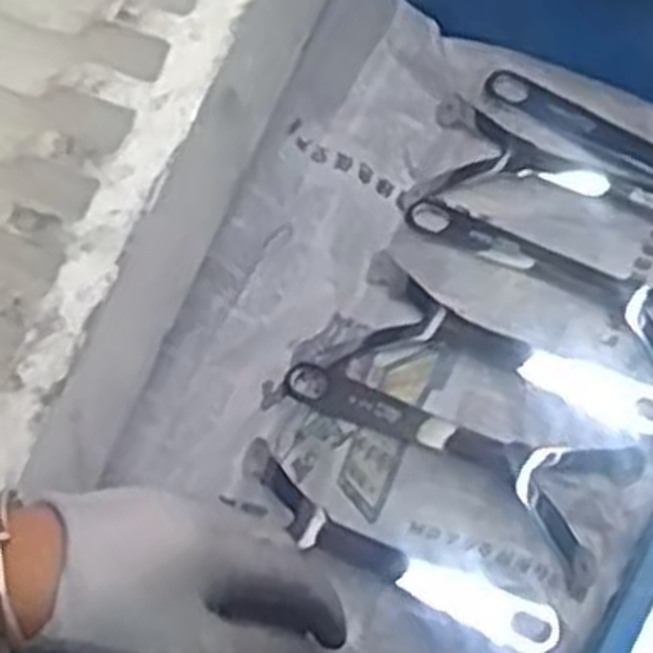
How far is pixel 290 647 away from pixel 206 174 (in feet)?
0.701

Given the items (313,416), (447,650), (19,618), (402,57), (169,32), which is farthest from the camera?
(402,57)

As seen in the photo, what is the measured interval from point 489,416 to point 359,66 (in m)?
0.256

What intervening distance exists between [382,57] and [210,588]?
471mm

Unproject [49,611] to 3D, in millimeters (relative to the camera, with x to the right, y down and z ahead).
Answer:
(-96, 100, 423)

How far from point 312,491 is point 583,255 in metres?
0.224

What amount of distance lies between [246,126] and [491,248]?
0.792 ft

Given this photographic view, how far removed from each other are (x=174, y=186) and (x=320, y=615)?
0.621ft

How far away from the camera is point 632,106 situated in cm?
77.3

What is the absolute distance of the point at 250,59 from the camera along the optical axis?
0.545m

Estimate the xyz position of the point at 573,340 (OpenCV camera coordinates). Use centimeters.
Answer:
(15.2, 0.9, 72.9)

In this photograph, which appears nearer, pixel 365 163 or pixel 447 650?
pixel 447 650

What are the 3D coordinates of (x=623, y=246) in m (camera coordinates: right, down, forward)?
(0.185, -0.050, 0.740)

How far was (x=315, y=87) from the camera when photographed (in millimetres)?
787

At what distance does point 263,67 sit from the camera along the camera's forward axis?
0.563 m

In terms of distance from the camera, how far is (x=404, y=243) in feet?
2.556

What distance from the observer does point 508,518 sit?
69.4 cm

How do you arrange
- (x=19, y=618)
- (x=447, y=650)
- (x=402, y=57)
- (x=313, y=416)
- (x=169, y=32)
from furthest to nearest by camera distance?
(x=402, y=57) > (x=313, y=416) > (x=447, y=650) > (x=169, y=32) > (x=19, y=618)

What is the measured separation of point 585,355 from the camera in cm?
72.5

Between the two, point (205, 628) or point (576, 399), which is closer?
point (205, 628)

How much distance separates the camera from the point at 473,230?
2.519 feet

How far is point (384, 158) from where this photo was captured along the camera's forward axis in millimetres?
811

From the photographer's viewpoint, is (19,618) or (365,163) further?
(365,163)
